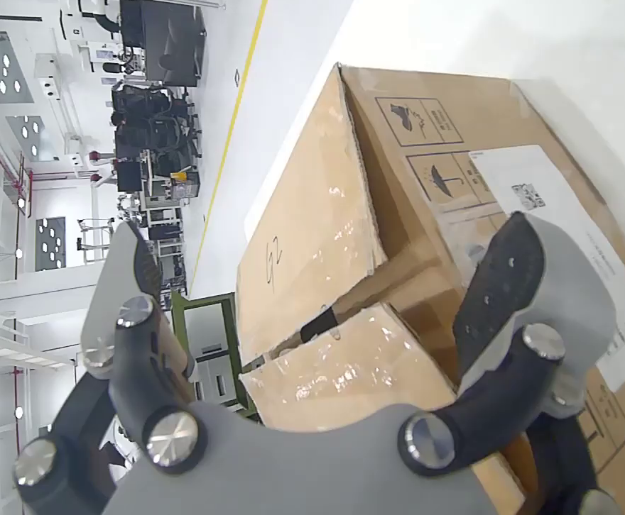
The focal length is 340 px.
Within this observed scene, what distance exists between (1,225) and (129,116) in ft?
10.91

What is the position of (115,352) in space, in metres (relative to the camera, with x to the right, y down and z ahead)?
(-0.046, 0.022, 0.080)

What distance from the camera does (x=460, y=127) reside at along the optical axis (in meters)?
0.18

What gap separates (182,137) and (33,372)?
198.34 inches

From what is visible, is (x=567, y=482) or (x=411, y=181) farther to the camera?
(x=411, y=181)

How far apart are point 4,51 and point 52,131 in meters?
1.28

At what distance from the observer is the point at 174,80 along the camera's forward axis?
3632mm

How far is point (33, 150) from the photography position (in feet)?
16.88

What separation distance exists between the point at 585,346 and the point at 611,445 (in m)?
0.11

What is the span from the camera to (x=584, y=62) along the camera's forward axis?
198mm

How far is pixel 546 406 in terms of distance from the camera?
0.07 meters

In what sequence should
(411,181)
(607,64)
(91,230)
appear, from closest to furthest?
(411,181), (607,64), (91,230)

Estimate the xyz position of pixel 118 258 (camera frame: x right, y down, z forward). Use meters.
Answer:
(-0.059, 0.001, 0.102)

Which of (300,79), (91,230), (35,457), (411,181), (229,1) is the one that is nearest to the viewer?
(35,457)

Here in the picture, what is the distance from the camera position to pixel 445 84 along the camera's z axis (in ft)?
0.61

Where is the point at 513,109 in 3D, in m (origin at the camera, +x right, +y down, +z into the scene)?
(0.131, -0.095, 0.206)

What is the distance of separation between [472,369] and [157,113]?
4.74 metres

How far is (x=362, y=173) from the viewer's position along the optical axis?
152mm

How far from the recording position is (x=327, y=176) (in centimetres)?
17.5

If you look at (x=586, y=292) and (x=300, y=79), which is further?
(x=300, y=79)

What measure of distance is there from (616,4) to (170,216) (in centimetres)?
537.3

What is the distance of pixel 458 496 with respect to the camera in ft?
0.18

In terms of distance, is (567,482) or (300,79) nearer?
(567,482)
